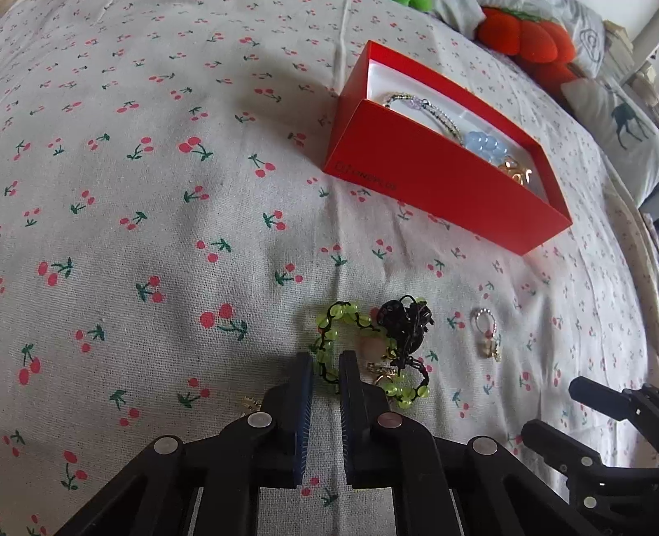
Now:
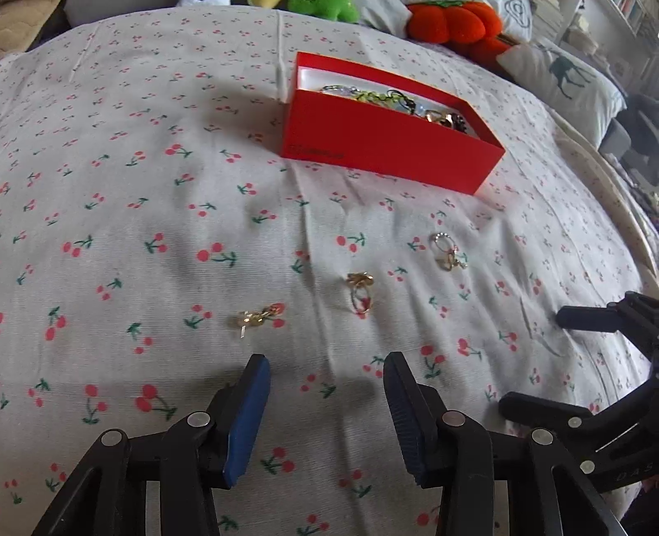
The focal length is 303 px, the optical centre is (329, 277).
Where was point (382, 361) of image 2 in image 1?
hidden
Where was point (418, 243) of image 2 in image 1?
[458, 320]
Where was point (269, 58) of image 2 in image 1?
[328, 34]
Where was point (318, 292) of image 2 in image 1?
hidden
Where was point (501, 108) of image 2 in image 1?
[559, 145]
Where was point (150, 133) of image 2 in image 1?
[166, 113]
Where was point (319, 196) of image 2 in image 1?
[361, 246]
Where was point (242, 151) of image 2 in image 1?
[277, 160]
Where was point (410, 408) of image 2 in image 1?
on the gripper
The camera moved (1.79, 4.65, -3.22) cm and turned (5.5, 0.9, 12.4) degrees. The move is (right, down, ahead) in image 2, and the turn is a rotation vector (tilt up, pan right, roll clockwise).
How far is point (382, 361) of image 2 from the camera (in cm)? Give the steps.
In image 1: hidden, so can't triangulate
Depth ≈ 13.5 cm
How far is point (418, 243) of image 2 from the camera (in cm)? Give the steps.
In image 1: (458, 320)
Lens distortion: too large to triangulate
Depth ≈ 19.2 cm
